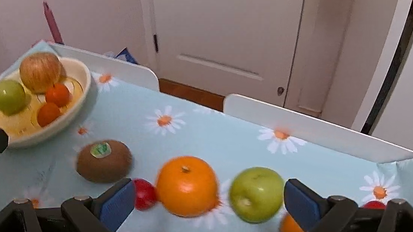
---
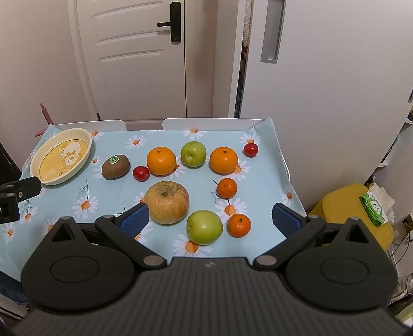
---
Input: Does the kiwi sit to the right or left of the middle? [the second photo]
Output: left
